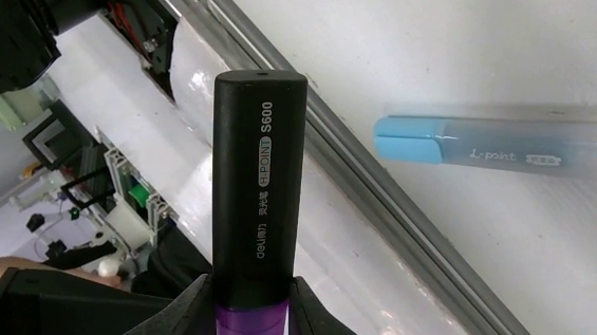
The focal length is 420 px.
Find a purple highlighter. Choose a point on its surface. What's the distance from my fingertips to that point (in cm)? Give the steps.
Where the fingertips would meet: at (251, 284), depth ≈ 14.9 cm
Purple highlighter: at (260, 106), depth ≈ 10.4 cm
Ahead = object depth − fingertip depth = 10.4 − 14.9 = -4.5 cm
Right of the fingertips ≈ 0.4 cm
Down from the fingertips ≈ -5.0 cm
Total distance = √(ahead² + right² + down²) = √((-4.5)² + 0.4² + (-5.0)²) = 6.7 cm
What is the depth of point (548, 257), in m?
0.220
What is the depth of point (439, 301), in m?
0.321
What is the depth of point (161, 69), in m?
0.388
